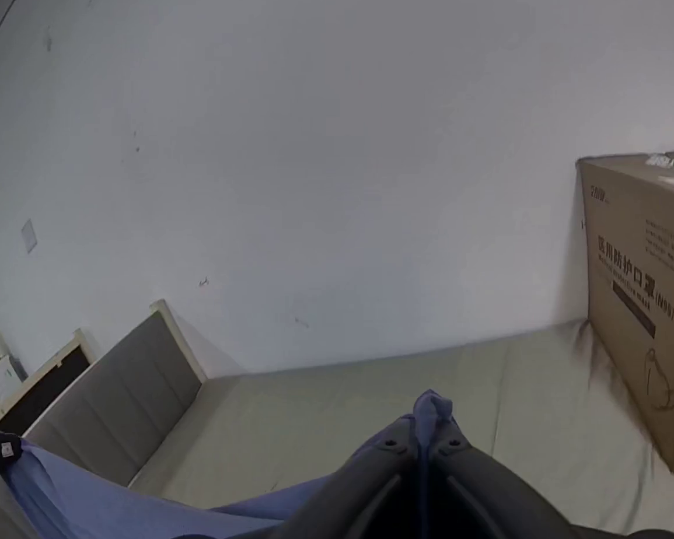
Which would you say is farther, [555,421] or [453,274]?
[453,274]

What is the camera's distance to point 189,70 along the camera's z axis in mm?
880

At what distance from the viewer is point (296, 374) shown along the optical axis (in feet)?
3.745

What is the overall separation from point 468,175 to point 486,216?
0.121 metres

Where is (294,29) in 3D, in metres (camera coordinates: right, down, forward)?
(-0.153, -0.641, 0.758)

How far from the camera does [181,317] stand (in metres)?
1.277

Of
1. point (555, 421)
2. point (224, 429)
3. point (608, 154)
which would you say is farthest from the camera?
point (224, 429)

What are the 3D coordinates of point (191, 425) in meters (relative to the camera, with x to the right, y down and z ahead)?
(-0.550, 0.537, 1.060)

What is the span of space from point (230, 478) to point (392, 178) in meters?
0.911

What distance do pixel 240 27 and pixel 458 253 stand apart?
0.918 m

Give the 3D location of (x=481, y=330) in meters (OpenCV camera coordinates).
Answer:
(0.439, 0.188, 0.938)

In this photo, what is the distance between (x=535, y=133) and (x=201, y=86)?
96.8 cm

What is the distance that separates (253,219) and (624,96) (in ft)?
3.664

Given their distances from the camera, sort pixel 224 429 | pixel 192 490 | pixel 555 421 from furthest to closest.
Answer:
1. pixel 224 429
2. pixel 192 490
3. pixel 555 421

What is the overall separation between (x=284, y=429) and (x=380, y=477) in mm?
922

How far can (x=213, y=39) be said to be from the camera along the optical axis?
2.705ft

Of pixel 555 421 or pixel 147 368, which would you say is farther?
pixel 147 368

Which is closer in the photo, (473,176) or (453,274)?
(473,176)

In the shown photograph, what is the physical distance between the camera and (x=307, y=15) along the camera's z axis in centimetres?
73.3

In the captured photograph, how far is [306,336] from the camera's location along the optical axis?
44.43 inches

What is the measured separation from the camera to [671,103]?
19.68 inches

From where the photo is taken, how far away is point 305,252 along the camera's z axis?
1.004 meters

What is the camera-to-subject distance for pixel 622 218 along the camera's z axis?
49.5cm
